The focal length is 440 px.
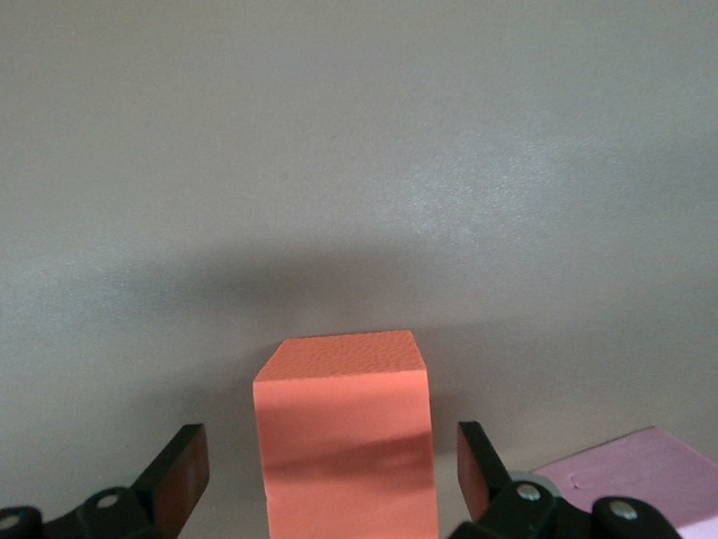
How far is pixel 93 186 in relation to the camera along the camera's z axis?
201mm

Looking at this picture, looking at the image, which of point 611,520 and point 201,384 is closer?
point 611,520

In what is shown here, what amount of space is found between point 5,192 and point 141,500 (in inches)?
6.82

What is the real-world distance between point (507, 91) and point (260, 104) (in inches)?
4.37

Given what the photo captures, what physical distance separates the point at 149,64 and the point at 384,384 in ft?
0.577

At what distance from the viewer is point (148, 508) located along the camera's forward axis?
0.111 metres

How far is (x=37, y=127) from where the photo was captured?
20.0 cm

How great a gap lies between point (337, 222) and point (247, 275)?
0.048 meters

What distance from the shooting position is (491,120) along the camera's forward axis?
19.3 cm

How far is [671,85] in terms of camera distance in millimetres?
190

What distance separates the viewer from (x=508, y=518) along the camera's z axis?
95 millimetres

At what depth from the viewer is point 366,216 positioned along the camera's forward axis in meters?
0.198

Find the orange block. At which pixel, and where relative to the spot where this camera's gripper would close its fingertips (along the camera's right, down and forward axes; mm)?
(342, 432), offset (4, -5, -17)

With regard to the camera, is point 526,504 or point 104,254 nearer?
point 526,504

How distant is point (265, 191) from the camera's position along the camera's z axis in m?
0.199

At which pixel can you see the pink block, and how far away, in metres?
[628, 477], 0.177 metres

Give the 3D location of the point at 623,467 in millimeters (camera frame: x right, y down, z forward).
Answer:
(112, 84, 184)

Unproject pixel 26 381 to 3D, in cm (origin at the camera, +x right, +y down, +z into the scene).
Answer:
(-16.3, 5.3, 20.8)
